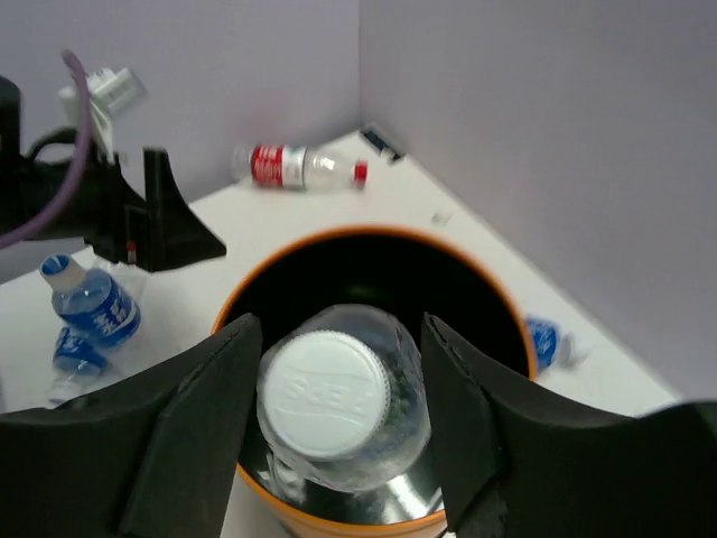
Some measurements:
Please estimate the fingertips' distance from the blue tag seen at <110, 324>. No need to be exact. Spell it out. three hundred ninety-eight millimetres
